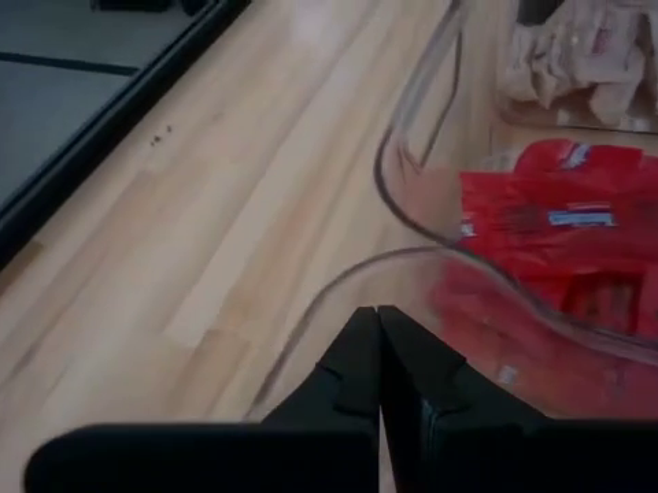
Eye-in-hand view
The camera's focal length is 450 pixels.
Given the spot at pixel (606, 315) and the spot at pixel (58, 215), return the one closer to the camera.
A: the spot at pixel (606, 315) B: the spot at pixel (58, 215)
A
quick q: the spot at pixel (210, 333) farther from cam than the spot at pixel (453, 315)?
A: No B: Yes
B
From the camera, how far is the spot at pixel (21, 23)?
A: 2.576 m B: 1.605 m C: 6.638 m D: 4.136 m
A
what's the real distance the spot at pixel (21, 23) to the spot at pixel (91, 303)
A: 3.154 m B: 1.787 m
A
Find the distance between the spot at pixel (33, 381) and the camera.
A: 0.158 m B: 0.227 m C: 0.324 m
B
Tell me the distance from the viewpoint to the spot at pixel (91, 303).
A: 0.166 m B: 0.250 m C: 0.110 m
B
